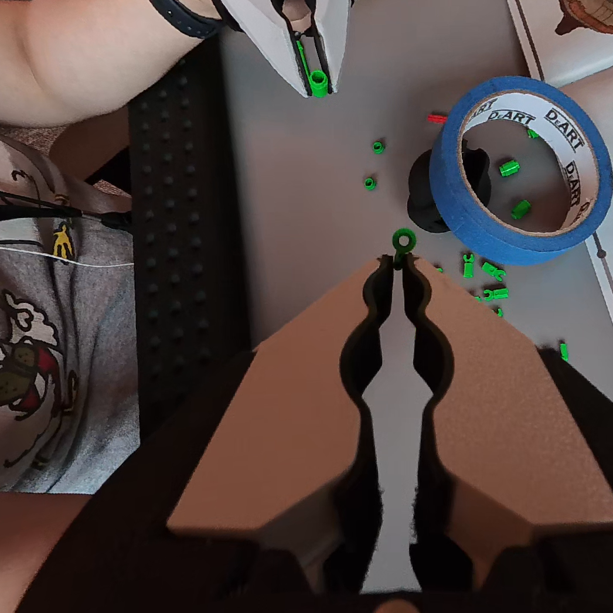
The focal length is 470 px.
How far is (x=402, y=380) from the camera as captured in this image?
0.949 ft

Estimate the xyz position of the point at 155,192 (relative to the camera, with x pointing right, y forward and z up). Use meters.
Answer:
(-0.115, 0.417, 0.093)

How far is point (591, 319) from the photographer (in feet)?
0.77

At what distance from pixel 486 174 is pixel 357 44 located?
0.18m

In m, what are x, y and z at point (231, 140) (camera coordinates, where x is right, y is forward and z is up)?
(-0.056, 0.410, 0.138)

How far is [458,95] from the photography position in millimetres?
306

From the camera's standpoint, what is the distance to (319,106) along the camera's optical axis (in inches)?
14.57

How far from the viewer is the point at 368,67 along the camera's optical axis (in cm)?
35.2

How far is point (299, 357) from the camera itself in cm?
9.7

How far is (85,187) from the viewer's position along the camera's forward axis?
0.51 metres

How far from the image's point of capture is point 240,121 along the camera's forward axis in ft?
1.35

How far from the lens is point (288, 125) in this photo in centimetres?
38.3

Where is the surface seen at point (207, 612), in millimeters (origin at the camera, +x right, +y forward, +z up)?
(-10, 56, -34)
